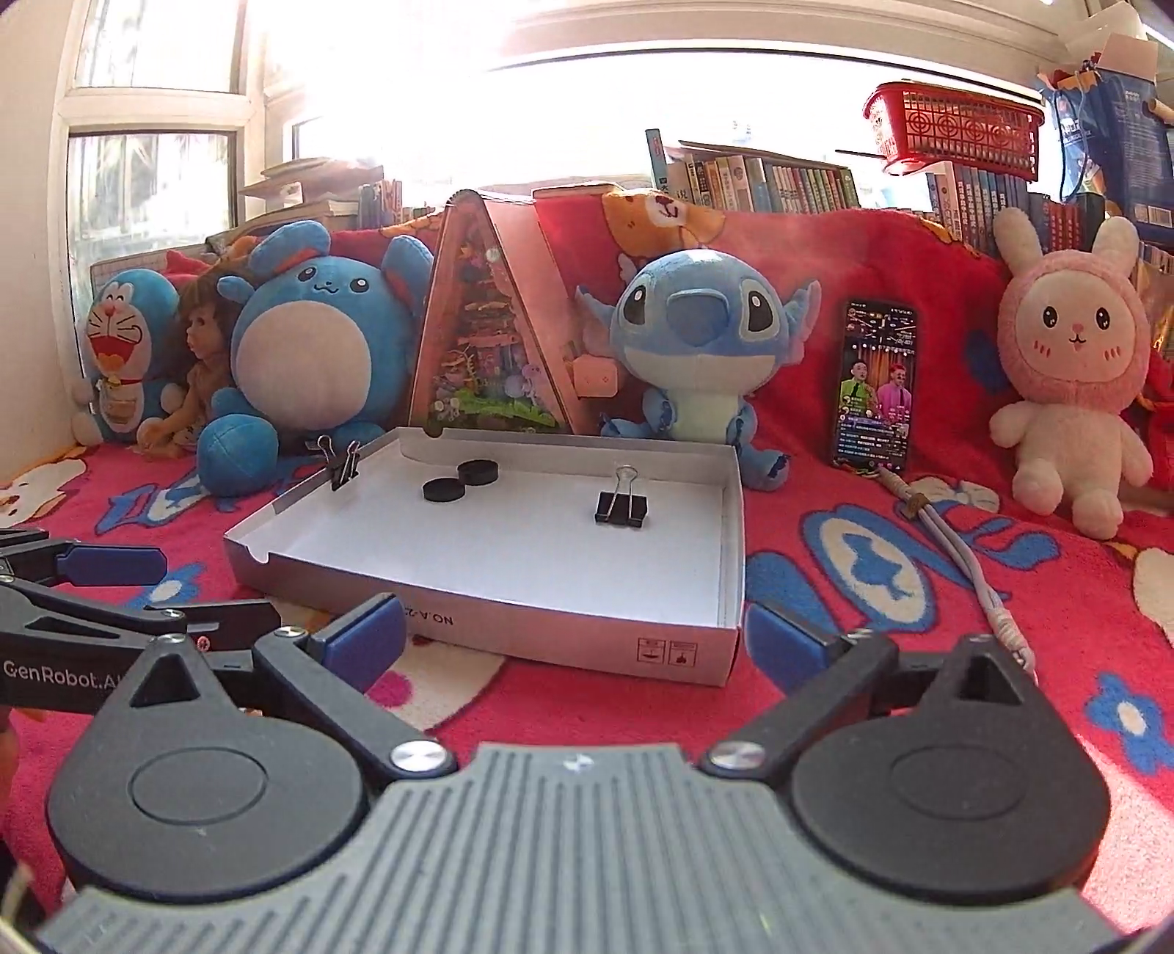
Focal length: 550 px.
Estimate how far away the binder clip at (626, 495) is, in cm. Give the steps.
Real size ≈ 3.2 cm
Endpoints: (600, 492), (645, 498)
Size in pixels = sqrt((645 - 600)^2 + (498 - 492)^2) = 45 px
Depth = focal length * real size / size in pixels = 550 * 3.2 / 45 = 39.1 cm
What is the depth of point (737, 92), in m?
0.587
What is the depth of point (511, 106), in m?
0.685
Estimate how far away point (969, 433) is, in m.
0.426
